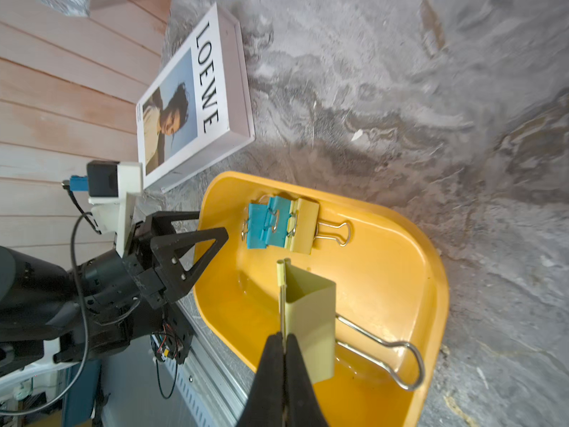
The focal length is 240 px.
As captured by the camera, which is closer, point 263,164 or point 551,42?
point 551,42

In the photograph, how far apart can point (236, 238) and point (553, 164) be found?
0.292 metres

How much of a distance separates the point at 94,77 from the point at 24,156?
8.11 inches

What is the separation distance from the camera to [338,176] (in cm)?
24.4

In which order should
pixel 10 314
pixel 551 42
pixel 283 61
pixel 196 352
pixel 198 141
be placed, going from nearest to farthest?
pixel 551 42 → pixel 10 314 → pixel 283 61 → pixel 198 141 → pixel 196 352

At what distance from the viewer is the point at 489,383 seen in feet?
0.564

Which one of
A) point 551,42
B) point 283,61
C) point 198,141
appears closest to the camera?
point 551,42

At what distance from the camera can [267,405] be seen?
0.063 m

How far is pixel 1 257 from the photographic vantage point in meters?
0.181

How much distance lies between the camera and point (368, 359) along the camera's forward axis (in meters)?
0.220

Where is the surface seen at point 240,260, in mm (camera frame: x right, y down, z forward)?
(-60, 58, 323)

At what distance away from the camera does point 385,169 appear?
0.708 ft

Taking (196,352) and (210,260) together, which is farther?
(196,352)

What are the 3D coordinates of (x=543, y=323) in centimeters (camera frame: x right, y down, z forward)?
(16.7, 6.6, 15.6)

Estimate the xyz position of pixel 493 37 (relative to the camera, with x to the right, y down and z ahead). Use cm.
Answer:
(15.0, -11.8, 17.0)

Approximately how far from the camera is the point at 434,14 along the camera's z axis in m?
0.192

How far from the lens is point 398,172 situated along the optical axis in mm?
209

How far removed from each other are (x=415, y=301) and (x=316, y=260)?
0.097 m

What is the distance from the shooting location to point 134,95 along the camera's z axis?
56.9 centimetres

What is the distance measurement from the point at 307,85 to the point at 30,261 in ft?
0.987

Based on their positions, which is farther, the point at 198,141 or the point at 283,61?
the point at 198,141

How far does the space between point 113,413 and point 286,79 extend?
854 millimetres

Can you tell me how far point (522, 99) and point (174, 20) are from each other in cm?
56.1
